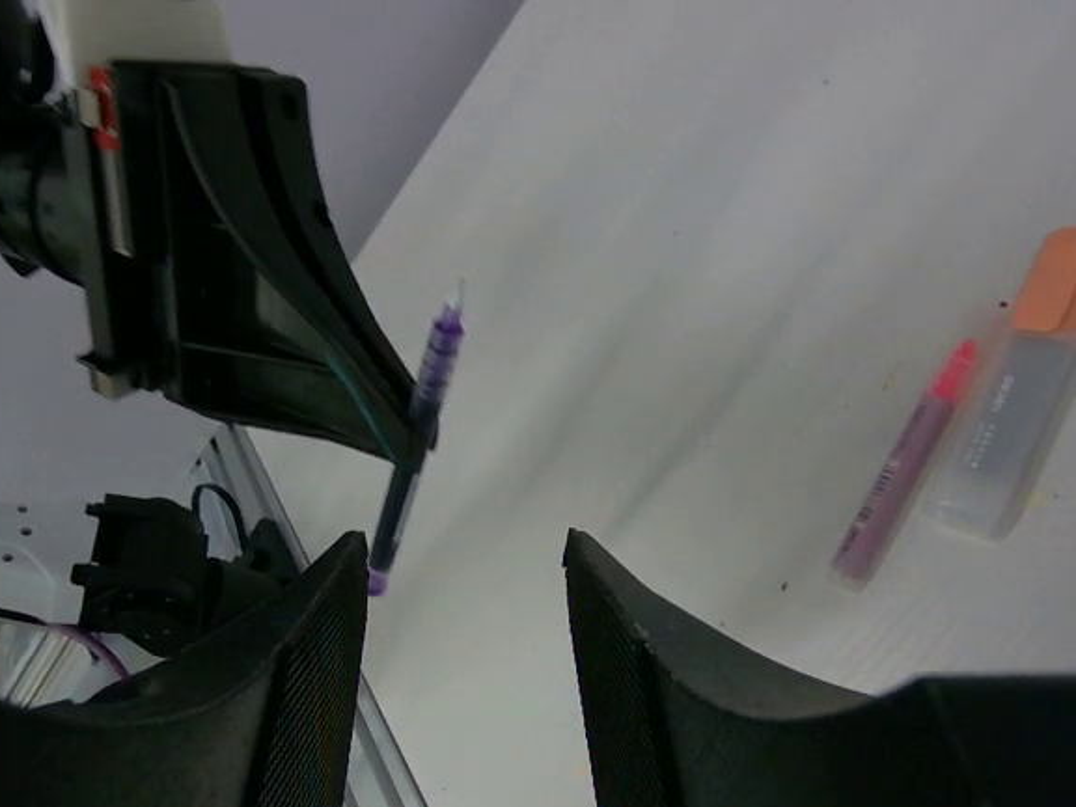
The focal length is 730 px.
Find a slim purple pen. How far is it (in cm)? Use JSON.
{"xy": [866, 539], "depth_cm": 27.2}
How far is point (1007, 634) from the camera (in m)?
0.238
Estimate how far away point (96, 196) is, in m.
0.202
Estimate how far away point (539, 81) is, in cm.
59.4
